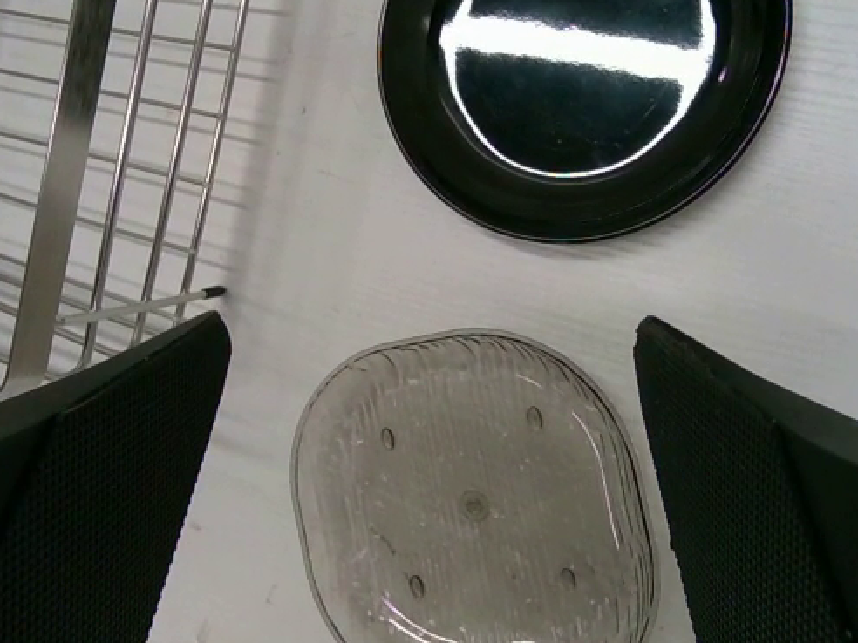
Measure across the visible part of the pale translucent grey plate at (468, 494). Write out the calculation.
True size: about 14.3 cm
Edge pixels: (293, 497), (640, 497)
Apparent size = 640 - 293 = 347 px
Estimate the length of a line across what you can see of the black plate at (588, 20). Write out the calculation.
True size: about 14.8 cm
Edge pixels: (381, 34), (789, 34)
Apparent size = 789 - 381 = 408 px
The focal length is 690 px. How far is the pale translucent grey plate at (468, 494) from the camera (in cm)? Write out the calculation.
Distance from the camera = focal length * true size / apparent size = 690 * 14.3 / 347 = 28.4 cm
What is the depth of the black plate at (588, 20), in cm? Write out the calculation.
Distance from the camera = focal length * true size / apparent size = 690 * 14.8 / 408 = 25.0 cm
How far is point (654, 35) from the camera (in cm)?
24.3
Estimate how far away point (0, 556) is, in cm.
7.6
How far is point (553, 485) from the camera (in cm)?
26.7
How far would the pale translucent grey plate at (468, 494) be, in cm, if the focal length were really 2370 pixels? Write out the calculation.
Distance from the camera = focal length * true size / apparent size = 2370 * 14.3 / 347 = 97.7 cm
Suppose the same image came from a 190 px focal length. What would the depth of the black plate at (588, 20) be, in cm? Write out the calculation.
Distance from the camera = focal length * true size / apparent size = 190 * 14.8 / 408 = 6.9 cm
